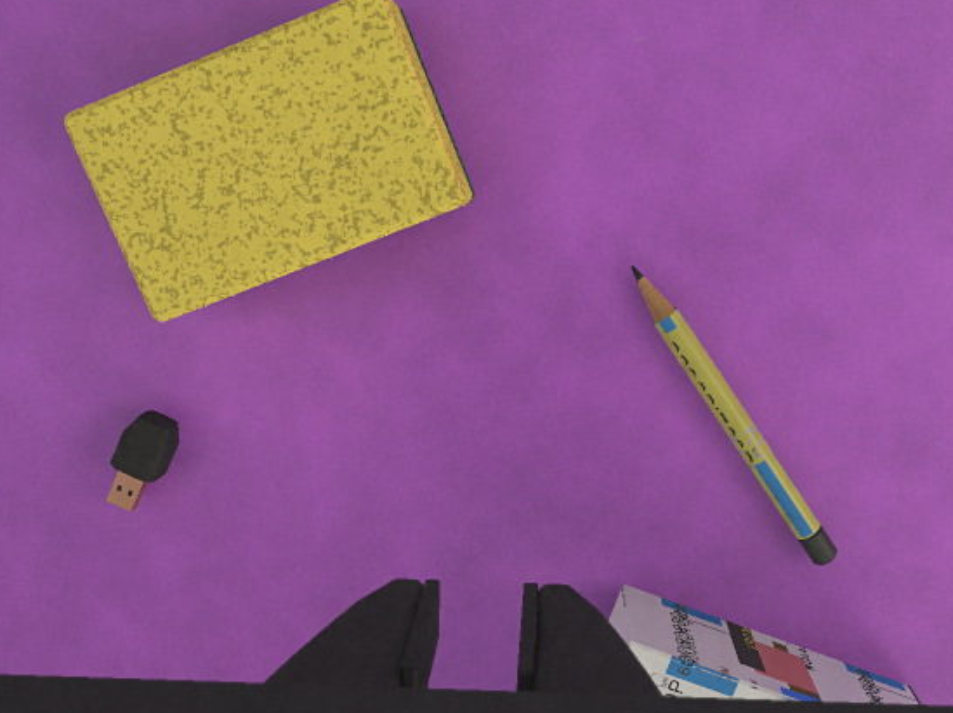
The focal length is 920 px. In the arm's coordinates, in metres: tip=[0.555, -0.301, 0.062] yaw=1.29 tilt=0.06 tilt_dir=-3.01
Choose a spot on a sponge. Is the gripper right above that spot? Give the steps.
Sponge: pixel (271, 155)
Going straight down, the gripper lands at: (524, 413)
Offset right in the picture ≈ -0.067 m
Offset up in the picture ≈ 0.074 m
Picture right, in the arm's axes = (cos(yaw), sin(yaw)) = (cos(1.29), sin(1.29)) = (0.277, 0.961)
Picture up, in the arm's axes = (-sin(yaw), cos(yaw)) = (-0.961, 0.277)
Move = offset right * picture right + offset up * picture up = -0.067 * (0.277, 0.961) + 0.074 * (-0.961, 0.277) = (-0.090, -0.044) m
New position = tip + move = (0.555, -0.301) + (-0.090, -0.044) = (0.465, -0.345) m
Distance to move = sqrt((-0.090)^2 + (-0.044)^2) = 0.100 m
Lined up (within 0.02 m)? 0.100 >= 0.02, so no
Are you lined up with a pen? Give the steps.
Pen: pixel (738, 424)
Going straight down, the gripper lands at: (524, 413)
Offset right in the picture ≈ 0.063 m
Offset up in the picture ≈ 0.002 m
Picture right, in the arm's axes = (cos(yaw), sin(yaw)) = (cos(1.29), sin(1.29)) = (0.277, 0.961)
Picture up, in the arm's axes = (-sin(yaw), cos(yaw)) = (-0.961, 0.277)
Move = offset right * picture right + offset up * picture up = 0.063 * (0.277, 0.961) + 0.002 * (-0.961, 0.277) = (0.016, 0.061) m
New position = tip + move = (0.555, -0.301) + (0.016, 0.061) = (0.571, -0.240) m
Distance to move = sqrt(0.016^2 + 0.061^2) = 0.063 m
Lined up (within 0.02 m)? 0.063 >= 0.02, so no
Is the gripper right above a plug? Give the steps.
Plug: pixel (143, 457)
Going straight down, the gripper lands at: (524, 413)
Offset right in the picture ≈ -0.111 m
Offset up in the picture ≈ -0.015 m
Picture right, in the arm's axes = (cos(yaw), sin(yaw)) = (cos(1.29), sin(1.29)) = (0.277, 0.961)
Picture up, in the arm's axes = (-sin(yaw), cos(yaw)) = (-0.961, 0.277)
Move = offset right * picture right + offset up * picture up = -0.111 * (0.277, 0.961) + (-0.015) * (-0.961, 0.277) = (-0.016, -0.111) m
New position = tip + move = (0.555, -0.301) + (-0.016, -0.111) = (0.539, -0.412) m
Distance to move = sqrt((-0.016)^2 + (-0.111)^2) = 0.112 m
Lined up (within 0.02 m)? 0.112 >= 0.02, so no
